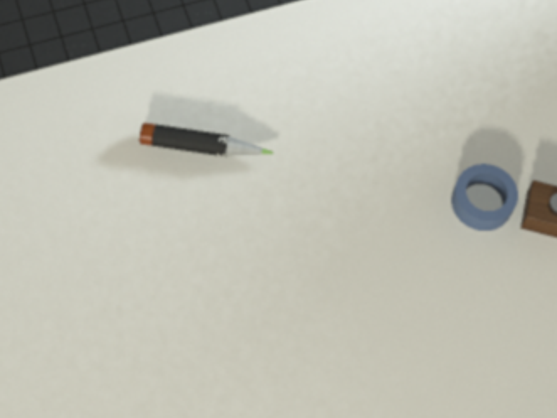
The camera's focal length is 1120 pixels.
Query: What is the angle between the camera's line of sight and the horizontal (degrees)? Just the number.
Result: 65
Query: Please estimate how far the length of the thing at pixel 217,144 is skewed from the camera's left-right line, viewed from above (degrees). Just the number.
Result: 8
